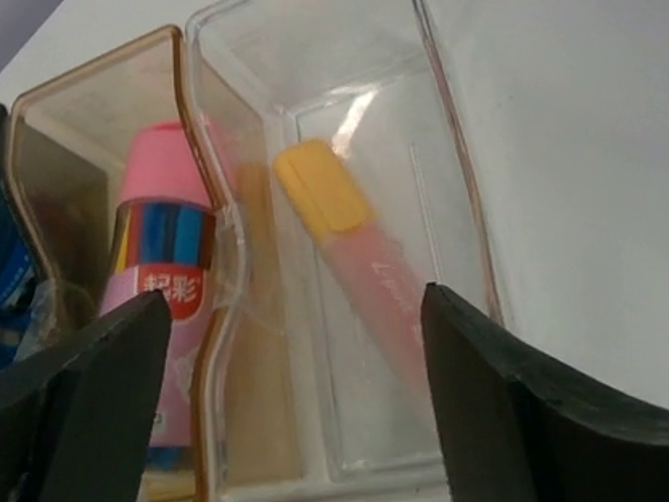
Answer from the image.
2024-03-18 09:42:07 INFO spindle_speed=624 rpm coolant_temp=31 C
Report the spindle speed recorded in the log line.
624 rpm

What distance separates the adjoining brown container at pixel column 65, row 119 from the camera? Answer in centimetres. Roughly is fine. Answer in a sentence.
The depth of the adjoining brown container at pixel column 65, row 119 is 25 cm.

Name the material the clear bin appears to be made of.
It appears to be made of transparent plastic.

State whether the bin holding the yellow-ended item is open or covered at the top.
The bin is open at the top.

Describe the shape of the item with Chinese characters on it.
Long and roughly cylindrical

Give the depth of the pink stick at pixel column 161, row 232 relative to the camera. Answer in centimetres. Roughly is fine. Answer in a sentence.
The range from the camera to the pink stick at pixel column 161, row 232 is 22 cm.

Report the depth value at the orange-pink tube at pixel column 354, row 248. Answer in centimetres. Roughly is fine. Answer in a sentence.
The orange-pink tube at pixel column 354, row 248 lies at roughly 21 cm from the camera.

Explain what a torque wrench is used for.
A torque wrench is used to tighten a bolt or nut to a specific torque.

